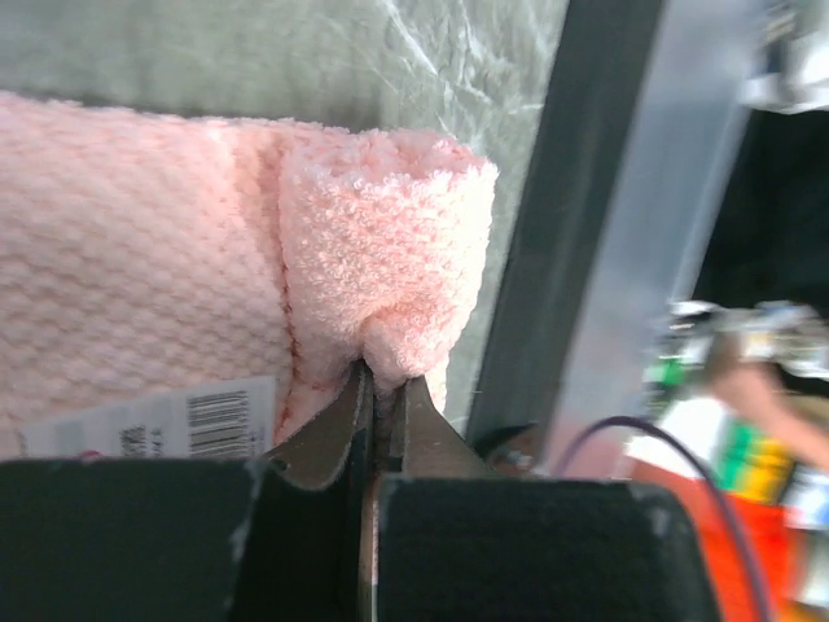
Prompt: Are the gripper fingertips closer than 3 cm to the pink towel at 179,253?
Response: no

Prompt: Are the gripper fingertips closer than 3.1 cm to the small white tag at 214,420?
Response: no

